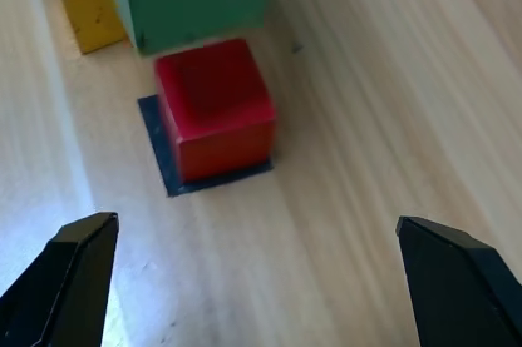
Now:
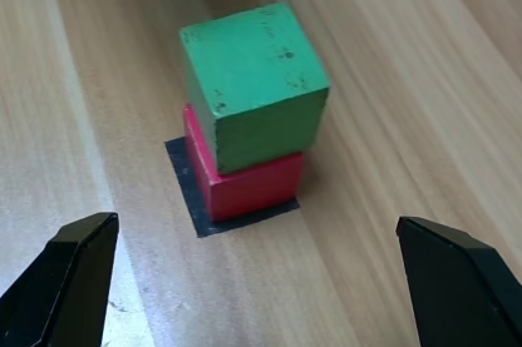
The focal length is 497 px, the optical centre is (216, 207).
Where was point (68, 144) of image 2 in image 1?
[37, 99]
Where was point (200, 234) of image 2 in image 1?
[170, 194]
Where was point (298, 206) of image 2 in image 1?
[271, 168]
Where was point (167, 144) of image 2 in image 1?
[140, 102]
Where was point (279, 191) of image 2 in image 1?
[252, 151]
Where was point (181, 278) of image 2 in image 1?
[149, 238]
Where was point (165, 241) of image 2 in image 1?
[133, 200]
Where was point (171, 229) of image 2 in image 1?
[140, 189]
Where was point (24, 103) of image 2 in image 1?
out of view
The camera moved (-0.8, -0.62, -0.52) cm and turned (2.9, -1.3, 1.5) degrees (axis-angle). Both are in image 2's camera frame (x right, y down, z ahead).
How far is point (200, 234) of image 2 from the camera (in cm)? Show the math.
Match in image 1: (170, 194)
Lens distortion: small
With the camera's turn undone = (170, 194) rotated by (-2.9, 1.3, -1.5) degrees = (181, 220)
Parallax in x = 181 − 200 = -19 px
Pixels from centre = 181 − 216 = -35 px
Depth = (focal length × move right − pixels from centre × move ahead) / parallax = (497 × (-0.8) − (-35) × (-0.52)) / (-19) = (-397.6 − 18.2) / (-19) = -415.8 / (-19) = 21.9 cm
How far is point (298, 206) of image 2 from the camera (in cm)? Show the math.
Match in image 1: (271, 168)
Lens distortion: small
With the camera's turn undone = (271, 168) rotated by (-2.9, 1.3, -1.5) degrees = (282, 192)
Parallax in x = 282 − 298 = -16 px
Pixels from centre = 282 − 216 = 66 px
Depth = (focal length × move right − pixels from centre × move ahead) / parallax = (497 × (-0.8) − 66 × (-0.52)) / (-16) = (-397.6 − (-34.32)) / (-16) = -363.28 / (-16) = 22.7 cm
